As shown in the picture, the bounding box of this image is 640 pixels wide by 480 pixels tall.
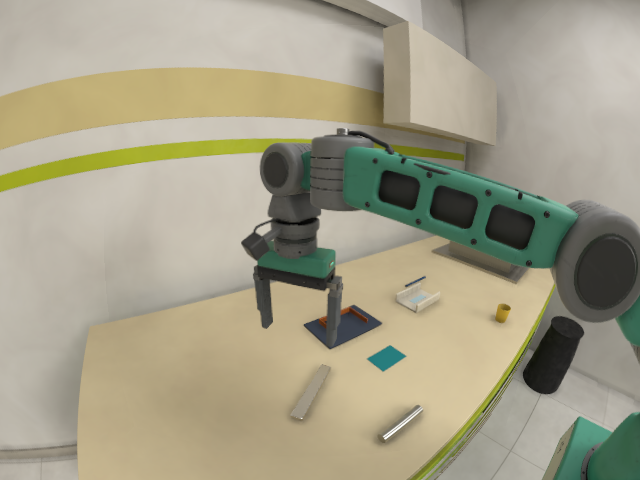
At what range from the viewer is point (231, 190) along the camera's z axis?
3.422ft

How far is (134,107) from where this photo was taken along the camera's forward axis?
731 mm

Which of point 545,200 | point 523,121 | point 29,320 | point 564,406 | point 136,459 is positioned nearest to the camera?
point 545,200

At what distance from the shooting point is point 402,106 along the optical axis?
3.541 feet

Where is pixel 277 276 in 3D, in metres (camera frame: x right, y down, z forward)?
(-0.063, 0.054, 0.402)

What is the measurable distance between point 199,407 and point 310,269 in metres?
0.44

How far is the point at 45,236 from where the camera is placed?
0.64m

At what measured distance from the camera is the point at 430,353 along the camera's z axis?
0.69 m

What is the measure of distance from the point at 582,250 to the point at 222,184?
1072 mm

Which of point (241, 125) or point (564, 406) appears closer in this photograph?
point (241, 125)

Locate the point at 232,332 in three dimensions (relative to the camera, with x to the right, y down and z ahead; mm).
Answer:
(-268, 283, 781)

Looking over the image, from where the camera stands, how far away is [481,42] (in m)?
1.58

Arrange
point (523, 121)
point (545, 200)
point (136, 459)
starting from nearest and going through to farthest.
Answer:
point (545, 200) → point (136, 459) → point (523, 121)

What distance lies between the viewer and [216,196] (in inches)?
39.91

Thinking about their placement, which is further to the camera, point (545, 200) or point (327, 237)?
point (327, 237)

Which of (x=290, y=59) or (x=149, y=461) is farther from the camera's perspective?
(x=290, y=59)

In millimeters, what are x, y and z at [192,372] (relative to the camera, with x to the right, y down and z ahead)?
(-330, 343, 602)

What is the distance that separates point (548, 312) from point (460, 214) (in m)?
2.23

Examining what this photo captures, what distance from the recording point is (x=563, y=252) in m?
0.16

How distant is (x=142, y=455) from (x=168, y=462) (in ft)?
0.20

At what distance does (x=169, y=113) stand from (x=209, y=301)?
70.7cm

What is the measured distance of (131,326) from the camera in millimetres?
743

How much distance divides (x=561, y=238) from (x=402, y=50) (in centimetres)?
119.3
